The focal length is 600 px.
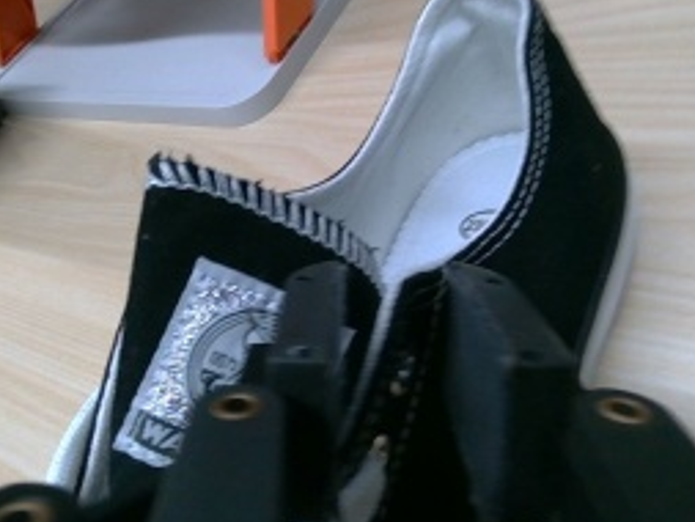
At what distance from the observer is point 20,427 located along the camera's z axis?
8.45 inches

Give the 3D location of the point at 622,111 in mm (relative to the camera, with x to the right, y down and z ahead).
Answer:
(95, -52, 208)

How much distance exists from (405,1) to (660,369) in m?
0.221

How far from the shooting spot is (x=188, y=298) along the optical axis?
0.355 ft

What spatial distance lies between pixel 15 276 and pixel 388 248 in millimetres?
183

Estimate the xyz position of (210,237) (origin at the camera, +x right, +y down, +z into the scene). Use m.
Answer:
(-0.025, -0.004, 0.108)

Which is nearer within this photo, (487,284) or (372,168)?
(487,284)

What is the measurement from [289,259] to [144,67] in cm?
26.3

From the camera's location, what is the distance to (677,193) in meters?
0.182

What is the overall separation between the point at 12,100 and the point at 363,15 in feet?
0.740

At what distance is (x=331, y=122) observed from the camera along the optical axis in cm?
26.1

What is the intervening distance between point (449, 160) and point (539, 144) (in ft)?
0.256

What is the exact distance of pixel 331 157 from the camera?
24.6cm

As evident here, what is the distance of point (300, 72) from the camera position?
292mm

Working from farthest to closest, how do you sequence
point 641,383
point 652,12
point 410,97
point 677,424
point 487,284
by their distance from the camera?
point 652,12 > point 410,97 > point 641,383 > point 487,284 > point 677,424

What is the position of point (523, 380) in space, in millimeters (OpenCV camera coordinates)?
(21, 14, 70)

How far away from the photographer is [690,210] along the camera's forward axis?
0.582 ft

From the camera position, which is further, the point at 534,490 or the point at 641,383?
the point at 641,383

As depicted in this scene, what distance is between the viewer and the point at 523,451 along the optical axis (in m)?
0.072

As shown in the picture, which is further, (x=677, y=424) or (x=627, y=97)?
(x=627, y=97)

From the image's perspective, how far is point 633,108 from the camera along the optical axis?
8.16 inches

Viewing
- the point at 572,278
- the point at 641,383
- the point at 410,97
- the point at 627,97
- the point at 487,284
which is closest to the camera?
the point at 487,284

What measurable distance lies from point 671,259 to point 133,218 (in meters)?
0.213
